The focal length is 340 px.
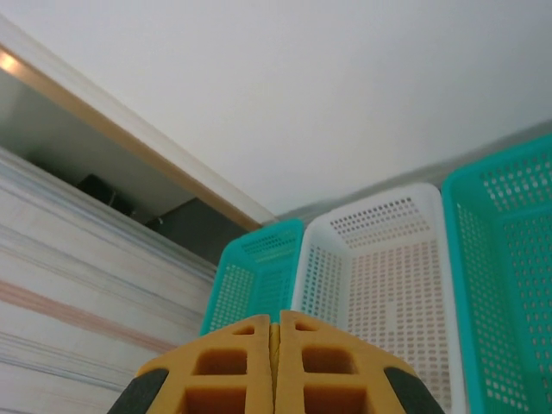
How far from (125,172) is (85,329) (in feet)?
9.60

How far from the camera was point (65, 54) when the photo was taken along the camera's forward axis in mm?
599

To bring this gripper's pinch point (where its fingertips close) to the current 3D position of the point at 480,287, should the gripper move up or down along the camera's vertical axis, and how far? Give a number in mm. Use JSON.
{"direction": "down", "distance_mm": 72}

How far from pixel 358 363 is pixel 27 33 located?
2.465 ft

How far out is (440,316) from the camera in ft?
1.66

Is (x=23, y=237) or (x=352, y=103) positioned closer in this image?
(x=352, y=103)

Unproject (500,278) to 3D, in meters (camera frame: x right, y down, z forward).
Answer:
(0.316, 0.102, 0.469)

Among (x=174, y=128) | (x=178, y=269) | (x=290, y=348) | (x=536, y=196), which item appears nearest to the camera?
(x=290, y=348)

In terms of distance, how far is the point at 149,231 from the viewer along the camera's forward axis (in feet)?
3.12

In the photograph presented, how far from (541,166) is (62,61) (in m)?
0.79

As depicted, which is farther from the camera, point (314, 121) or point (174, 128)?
point (174, 128)

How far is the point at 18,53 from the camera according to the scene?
59.0 cm

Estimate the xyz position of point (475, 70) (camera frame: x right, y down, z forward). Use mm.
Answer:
(279, -186, 465)

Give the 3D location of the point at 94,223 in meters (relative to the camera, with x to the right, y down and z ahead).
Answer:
(-0.461, 0.049, 0.867)

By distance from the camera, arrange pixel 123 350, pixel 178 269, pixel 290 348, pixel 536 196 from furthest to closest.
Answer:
pixel 178 269, pixel 123 350, pixel 536 196, pixel 290 348

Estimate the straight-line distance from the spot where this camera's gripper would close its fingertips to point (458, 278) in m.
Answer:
0.40

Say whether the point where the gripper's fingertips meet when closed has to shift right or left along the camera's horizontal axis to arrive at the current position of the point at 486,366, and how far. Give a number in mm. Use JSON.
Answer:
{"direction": "right", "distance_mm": 232}

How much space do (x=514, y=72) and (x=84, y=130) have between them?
331.8 centimetres

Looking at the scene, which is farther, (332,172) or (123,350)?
(123,350)

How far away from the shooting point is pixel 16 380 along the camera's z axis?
0.68m

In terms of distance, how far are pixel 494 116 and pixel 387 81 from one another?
17.8cm

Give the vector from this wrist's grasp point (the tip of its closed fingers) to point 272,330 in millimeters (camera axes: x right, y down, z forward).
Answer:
(-1, -4, -14)

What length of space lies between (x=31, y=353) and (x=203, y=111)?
0.62 metres

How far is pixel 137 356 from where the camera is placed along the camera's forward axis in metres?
0.85

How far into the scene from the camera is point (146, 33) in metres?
0.53

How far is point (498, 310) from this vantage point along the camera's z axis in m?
0.43

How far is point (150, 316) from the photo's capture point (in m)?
0.91
